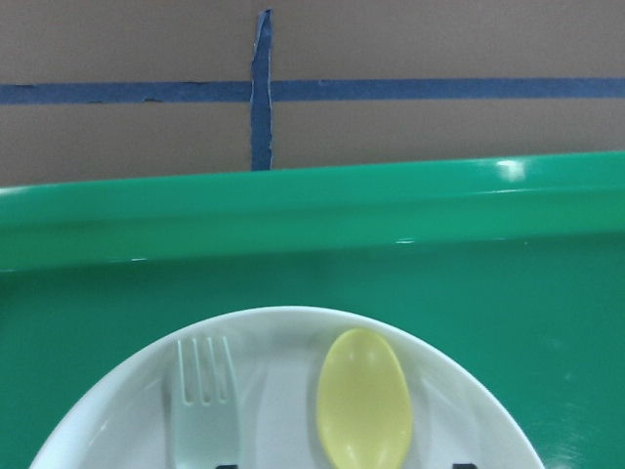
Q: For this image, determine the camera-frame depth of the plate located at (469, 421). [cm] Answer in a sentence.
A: From the viewpoint of this photo, the plate located at (469, 421) is 16.2 centimeters away.
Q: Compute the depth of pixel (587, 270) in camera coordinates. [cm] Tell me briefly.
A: The camera is separated from pixel (587, 270) by 18.7 centimeters.
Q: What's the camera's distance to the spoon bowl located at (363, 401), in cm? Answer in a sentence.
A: In camera coordinates, the spoon bowl located at (363, 401) has a depth of 15.6 centimeters.
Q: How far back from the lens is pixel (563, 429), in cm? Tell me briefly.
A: The depth of pixel (563, 429) is 17.5 centimeters.
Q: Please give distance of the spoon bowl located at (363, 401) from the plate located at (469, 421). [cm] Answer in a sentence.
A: The distance separating the spoon bowl located at (363, 401) and the plate located at (469, 421) is roughly 4.0 centimeters.
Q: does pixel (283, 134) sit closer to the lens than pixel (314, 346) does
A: No.
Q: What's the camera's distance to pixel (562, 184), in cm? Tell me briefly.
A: Looking through the camera, pixel (562, 184) is about 16.0 centimeters away.
